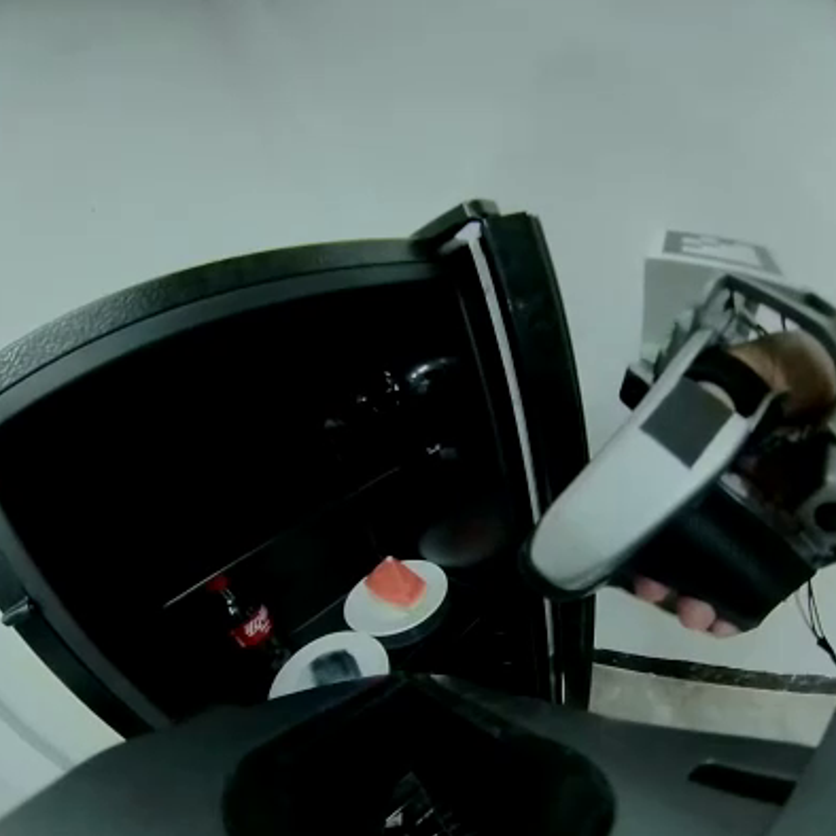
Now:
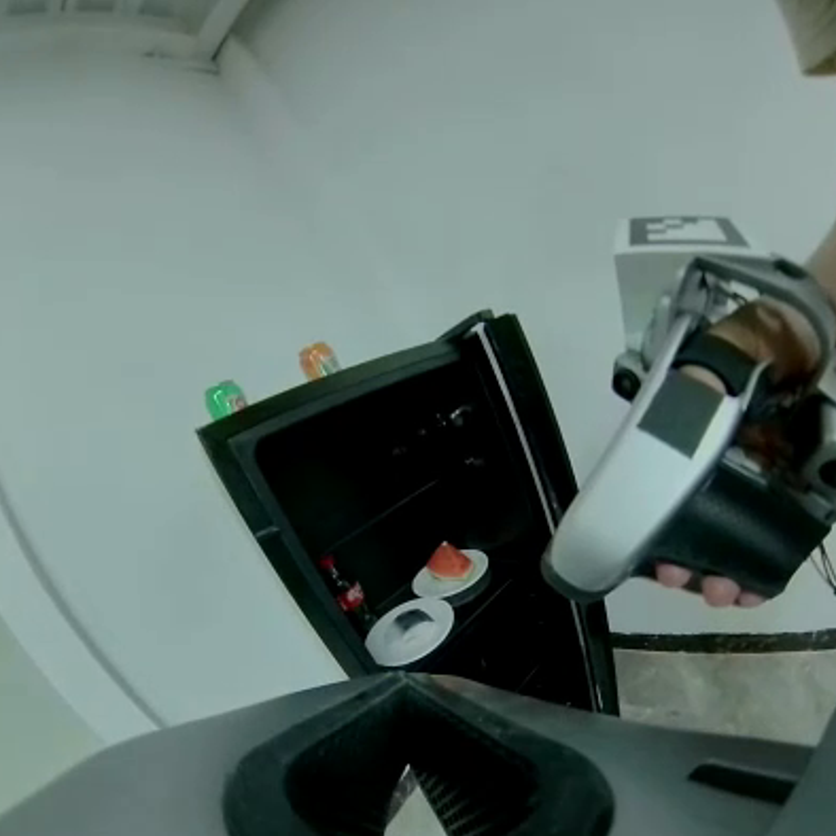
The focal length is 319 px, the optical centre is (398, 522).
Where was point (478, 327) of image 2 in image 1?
[470, 232]
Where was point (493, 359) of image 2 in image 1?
[488, 283]
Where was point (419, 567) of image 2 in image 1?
[354, 583]
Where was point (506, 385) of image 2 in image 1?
[505, 334]
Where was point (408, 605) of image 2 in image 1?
[332, 641]
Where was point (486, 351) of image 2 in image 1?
[479, 269]
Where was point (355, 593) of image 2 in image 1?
[257, 624]
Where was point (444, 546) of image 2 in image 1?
[389, 561]
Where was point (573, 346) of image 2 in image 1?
[592, 306]
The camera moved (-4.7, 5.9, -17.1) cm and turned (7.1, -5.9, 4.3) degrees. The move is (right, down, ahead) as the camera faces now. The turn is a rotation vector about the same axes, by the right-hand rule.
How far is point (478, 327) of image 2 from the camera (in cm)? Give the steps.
Same point in image 1: (470, 232)
Lens distortion: too large to triangulate
Estimated depth ≈ 37.7 cm
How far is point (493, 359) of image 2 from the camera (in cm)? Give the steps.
Same point in image 1: (488, 283)
Lens distortion: too large to triangulate
Estimated depth ≈ 40.2 cm
